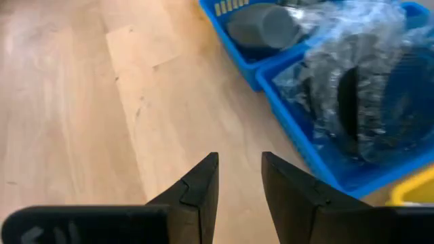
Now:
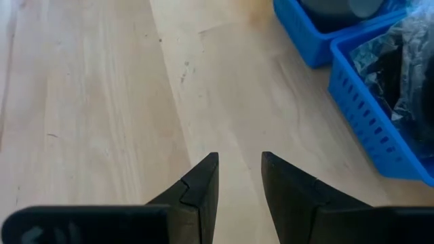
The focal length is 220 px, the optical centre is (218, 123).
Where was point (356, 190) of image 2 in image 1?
hidden
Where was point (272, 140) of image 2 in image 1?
[221, 165]
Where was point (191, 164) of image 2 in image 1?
[146, 196]
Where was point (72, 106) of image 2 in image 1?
[32, 150]
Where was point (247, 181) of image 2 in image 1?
hidden
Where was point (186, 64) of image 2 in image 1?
[141, 98]
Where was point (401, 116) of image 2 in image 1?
[321, 134]
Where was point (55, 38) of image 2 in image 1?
[16, 85]
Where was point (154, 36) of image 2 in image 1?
[111, 74]
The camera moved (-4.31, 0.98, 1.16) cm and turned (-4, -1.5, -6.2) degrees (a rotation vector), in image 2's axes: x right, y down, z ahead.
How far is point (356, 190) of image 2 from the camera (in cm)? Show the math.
In image 1: hidden, so can't triangulate
Depth ~ 17.3 cm
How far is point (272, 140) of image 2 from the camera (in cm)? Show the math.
In image 1: (221, 165)
Lens distortion: small
Corrected for the turn = (221, 165) rotated by (4, 1.5, 6.2) degrees = (223, 150)
Disparity in x = 223 - 272 = -49 px
Pixels from centre = 223 - 218 = 5 px
Depth = (focal length * move right - pixels from centre * move ahead) / disparity = (220 * (-4.31) - 5 * 1.16) / (-49) = (-948.2 - 5.8) / (-49) = -954 / (-49) = 19.5 cm
